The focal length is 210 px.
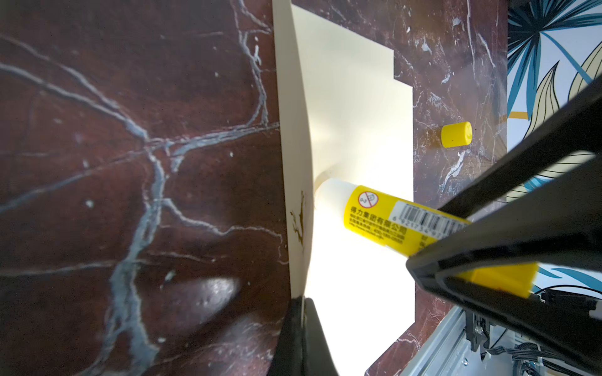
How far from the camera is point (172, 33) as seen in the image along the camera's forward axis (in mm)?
84

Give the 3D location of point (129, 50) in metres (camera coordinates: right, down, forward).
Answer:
(-0.061, -0.046, 0.075)

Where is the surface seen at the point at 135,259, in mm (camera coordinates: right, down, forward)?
(-61, 25, 77)

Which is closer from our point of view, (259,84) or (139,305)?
(139,305)

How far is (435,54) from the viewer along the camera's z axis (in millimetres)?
243

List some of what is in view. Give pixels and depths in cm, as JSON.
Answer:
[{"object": "glue stick", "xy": [377, 214], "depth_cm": 10.2}, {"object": "yellow cap", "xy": [455, 134], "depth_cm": 24.5}]

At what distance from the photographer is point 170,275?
84 millimetres

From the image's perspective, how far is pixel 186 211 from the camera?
0.087m

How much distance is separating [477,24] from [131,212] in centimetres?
50.7

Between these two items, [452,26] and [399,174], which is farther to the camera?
[452,26]

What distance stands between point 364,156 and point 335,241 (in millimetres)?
64

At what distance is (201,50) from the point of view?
0.296ft

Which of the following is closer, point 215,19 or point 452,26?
point 215,19

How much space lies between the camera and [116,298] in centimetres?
7.4

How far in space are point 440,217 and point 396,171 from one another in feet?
0.348

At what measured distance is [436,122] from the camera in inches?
9.67

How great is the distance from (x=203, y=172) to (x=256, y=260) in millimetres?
48

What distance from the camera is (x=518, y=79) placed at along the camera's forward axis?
1.754 ft
